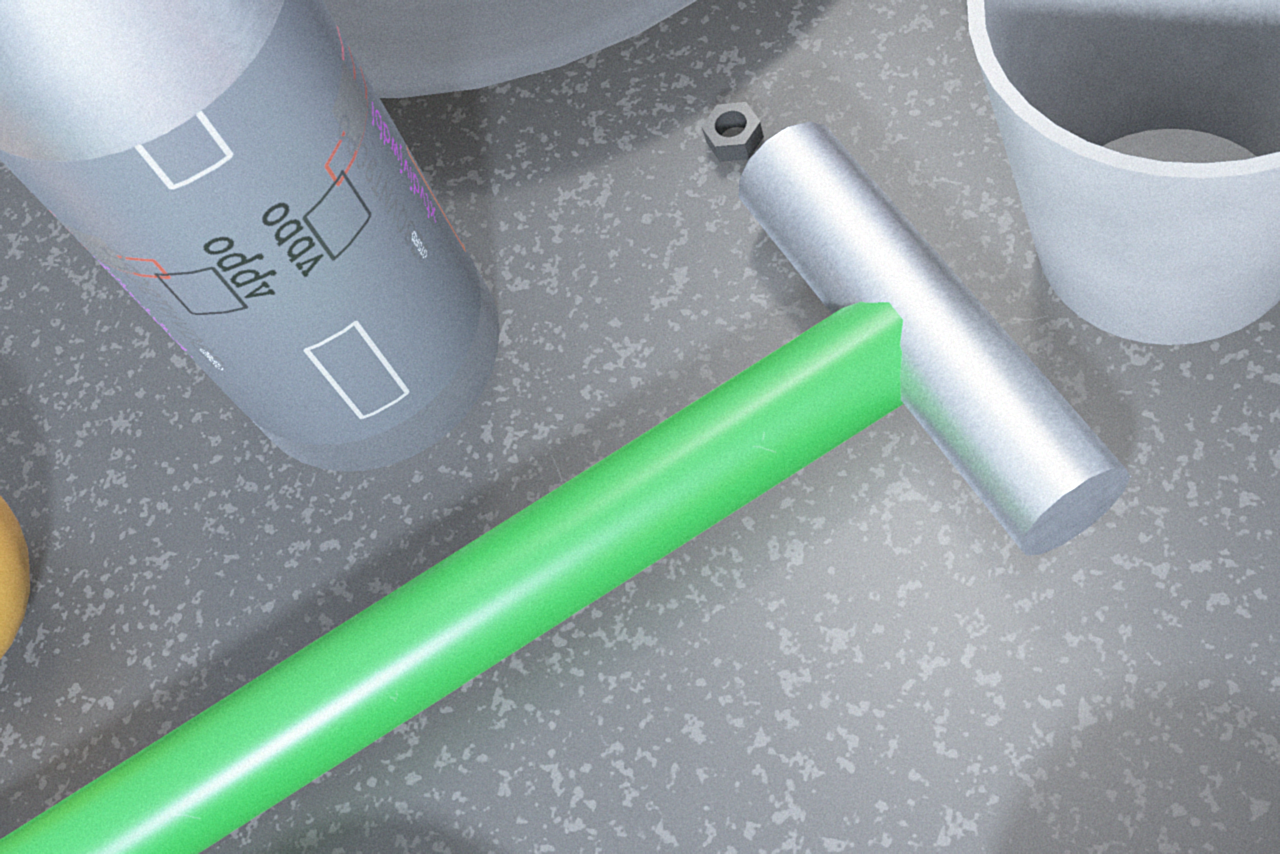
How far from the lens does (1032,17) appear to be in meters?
0.33

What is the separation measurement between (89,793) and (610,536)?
121 millimetres

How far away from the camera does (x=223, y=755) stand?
0.33 m

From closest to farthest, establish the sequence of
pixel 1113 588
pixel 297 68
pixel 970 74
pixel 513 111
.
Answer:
pixel 297 68 → pixel 1113 588 → pixel 970 74 → pixel 513 111

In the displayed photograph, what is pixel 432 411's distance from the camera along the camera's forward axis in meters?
0.37

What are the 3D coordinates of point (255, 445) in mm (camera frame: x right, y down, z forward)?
(-95, 5, 389)

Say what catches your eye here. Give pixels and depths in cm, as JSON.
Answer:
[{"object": "hammer", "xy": [639, 510], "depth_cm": 33.2}]

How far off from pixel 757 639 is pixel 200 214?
14.4 cm

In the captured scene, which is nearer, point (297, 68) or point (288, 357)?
point (297, 68)

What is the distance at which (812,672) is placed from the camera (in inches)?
13.08

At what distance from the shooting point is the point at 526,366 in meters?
0.38

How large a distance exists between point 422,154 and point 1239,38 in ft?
0.67

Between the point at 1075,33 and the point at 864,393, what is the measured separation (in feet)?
0.30

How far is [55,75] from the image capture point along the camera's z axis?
25.1cm

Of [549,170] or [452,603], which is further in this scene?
[549,170]

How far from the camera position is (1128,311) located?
0.34 meters

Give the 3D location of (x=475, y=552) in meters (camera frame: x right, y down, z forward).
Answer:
(-0.035, 0.027, 0.335)

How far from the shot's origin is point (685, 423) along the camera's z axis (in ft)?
1.11
